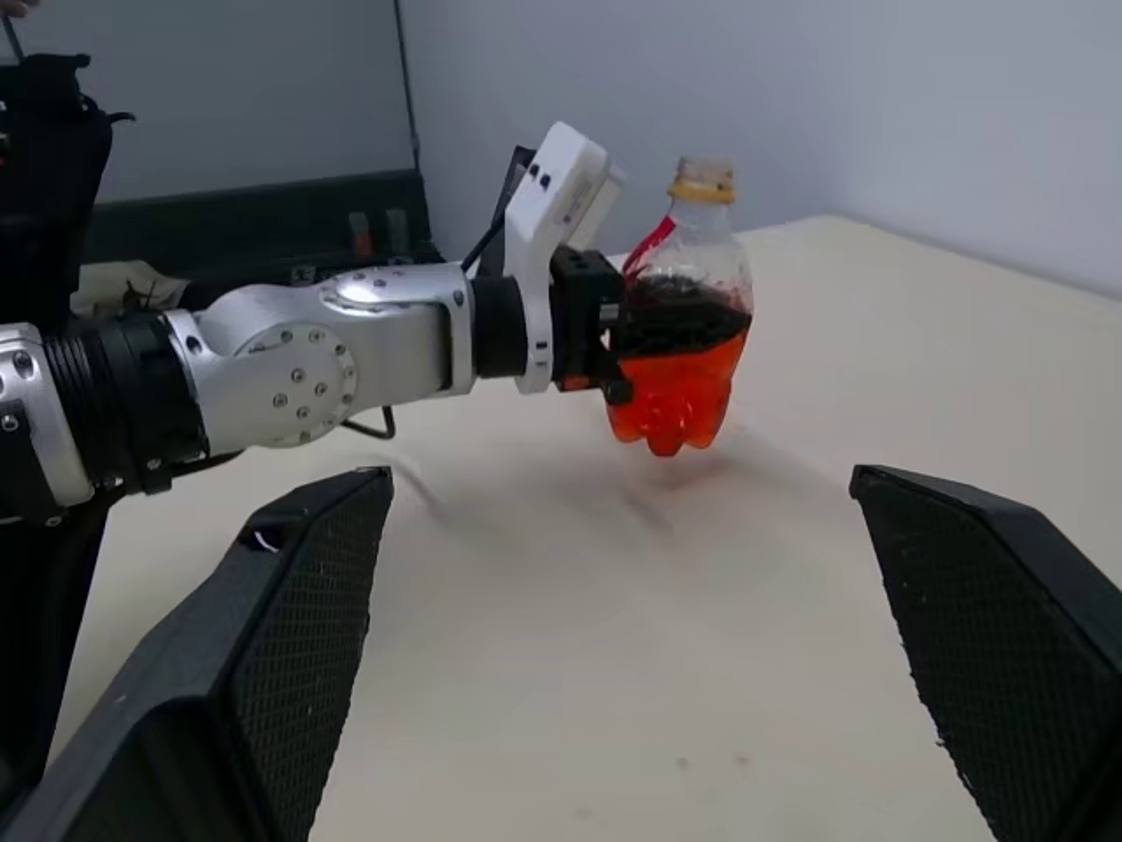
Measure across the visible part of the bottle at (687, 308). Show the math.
Real size ≈ 6.3 cm
Edge pixels: (625, 297), (751, 320)
Apparent size = sqrt((751 - 625)^2 + (320 - 297)^2) = 128 px
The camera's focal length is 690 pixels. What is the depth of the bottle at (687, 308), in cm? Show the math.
Distance = focal length * real size / apparent size = 690 * 6.3 / 128 = 34.0 cm
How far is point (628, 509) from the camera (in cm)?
36.2
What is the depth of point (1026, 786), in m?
0.067
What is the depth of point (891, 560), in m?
0.094
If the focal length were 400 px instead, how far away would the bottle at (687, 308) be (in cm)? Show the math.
Distance = focal length * real size / apparent size = 400 * 6.3 / 128 = 19.7 cm
